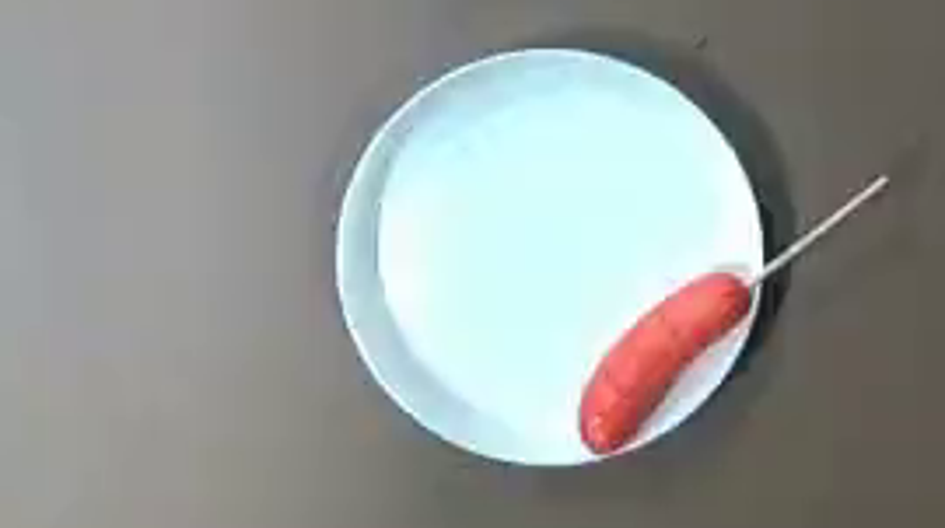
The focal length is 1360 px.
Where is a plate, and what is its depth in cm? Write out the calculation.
Position in the image: (491, 229)
Endpoints: (400, 407), (702, 105)
Apparent span = √((702 - 400)² + (407 - 105)²) = 427 px
Physical span ≈ 18.7 cm
Distance from the camera = focal length · physical span / apparent span = 1360 · 18.7 / 427 = 59.6 cm
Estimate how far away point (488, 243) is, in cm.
59.8
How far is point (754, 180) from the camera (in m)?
0.597
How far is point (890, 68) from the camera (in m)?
0.590
